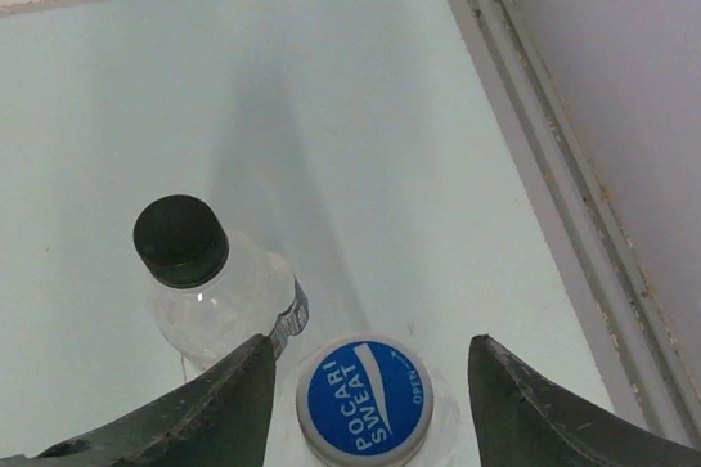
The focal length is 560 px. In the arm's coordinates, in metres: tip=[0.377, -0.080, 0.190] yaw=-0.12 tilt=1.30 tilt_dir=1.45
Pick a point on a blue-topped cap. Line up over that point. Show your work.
Blue-topped cap: at (365, 386)
Spot straight below the gripper: (368, 441)
Offset right in the picture ≈ -0.001 m
Offset up in the picture ≈ -0.017 m (measured parallel to the ground, though from here the point appears above the landing spot)
Picture right, in the arm's axes = (cos(yaw), sin(yaw)) = (cos(-0.12), sin(-0.12)) = (0.993, -0.120)
Picture up, in the arm's axes = (-sin(yaw), cos(yaw)) = (0.120, 0.993)
Move = offset right · picture right + offset up · picture up = -0.001 · (0.993, -0.120) + (-0.017) · (0.120, 0.993) = (-0.003, -0.017) m
Target = tip + move = (0.377, -0.080) + (-0.003, -0.017) = (0.374, -0.097) m
Length of the move = √((-0.003)² + (-0.017)²) = 0.017 m
Lined up to begin with (within 0.02 m)? 0.017 < 0.02, so yes
